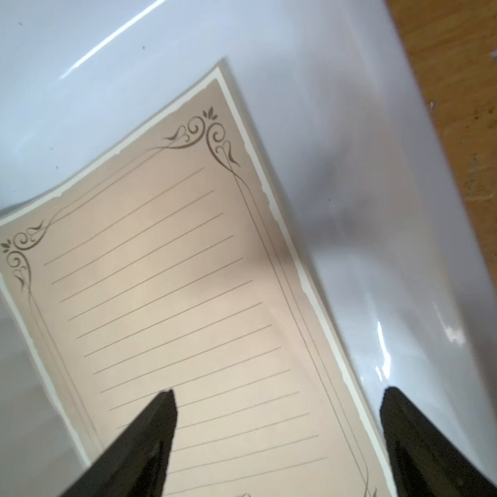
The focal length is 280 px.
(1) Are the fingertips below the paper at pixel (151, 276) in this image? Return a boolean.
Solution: True.
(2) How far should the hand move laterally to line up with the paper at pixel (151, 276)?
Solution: Estimate: 6.9 cm left.
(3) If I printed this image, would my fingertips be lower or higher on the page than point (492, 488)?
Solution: In the image, the fingertips appear higher than point (492, 488).
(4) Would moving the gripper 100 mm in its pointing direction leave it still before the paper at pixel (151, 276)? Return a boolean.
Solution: false
